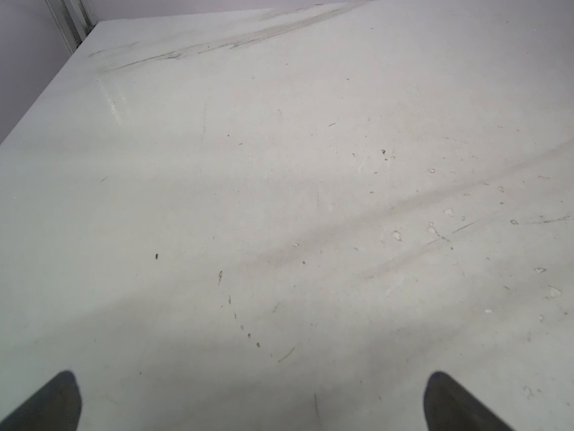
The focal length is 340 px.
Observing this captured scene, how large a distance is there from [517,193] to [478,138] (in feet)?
0.149

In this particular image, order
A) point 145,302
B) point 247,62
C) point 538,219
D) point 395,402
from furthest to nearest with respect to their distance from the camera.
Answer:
point 247,62, point 538,219, point 145,302, point 395,402

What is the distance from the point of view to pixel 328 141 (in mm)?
239

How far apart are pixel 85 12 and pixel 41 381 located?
1.362ft

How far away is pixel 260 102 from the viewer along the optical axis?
270 millimetres

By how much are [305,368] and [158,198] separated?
0.432ft

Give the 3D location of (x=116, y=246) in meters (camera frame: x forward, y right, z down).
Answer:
(0.195, -0.102, 0.017)

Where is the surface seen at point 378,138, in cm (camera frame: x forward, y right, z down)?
(23.7, 6.1, -4.9)

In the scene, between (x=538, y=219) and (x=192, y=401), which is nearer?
(x=192, y=401)

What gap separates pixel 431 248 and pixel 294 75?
177mm

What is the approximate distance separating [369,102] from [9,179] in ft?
0.893

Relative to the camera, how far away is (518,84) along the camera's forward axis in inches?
10.42

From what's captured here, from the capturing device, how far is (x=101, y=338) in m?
0.164

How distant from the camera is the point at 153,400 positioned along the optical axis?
0.486ft

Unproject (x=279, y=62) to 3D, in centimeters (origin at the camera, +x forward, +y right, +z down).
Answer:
(30.2, -0.8, -12.9)

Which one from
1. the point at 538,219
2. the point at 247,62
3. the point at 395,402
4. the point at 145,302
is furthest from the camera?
the point at 247,62

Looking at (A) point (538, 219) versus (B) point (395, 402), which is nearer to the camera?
(B) point (395, 402)

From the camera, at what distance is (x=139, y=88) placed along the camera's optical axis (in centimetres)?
29.1

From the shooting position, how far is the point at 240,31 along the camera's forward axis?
34.2cm

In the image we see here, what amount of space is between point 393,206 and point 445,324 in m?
0.065

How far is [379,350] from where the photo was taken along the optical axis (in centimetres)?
15.9

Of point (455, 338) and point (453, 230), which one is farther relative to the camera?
point (453, 230)

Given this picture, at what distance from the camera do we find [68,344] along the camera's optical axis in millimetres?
163
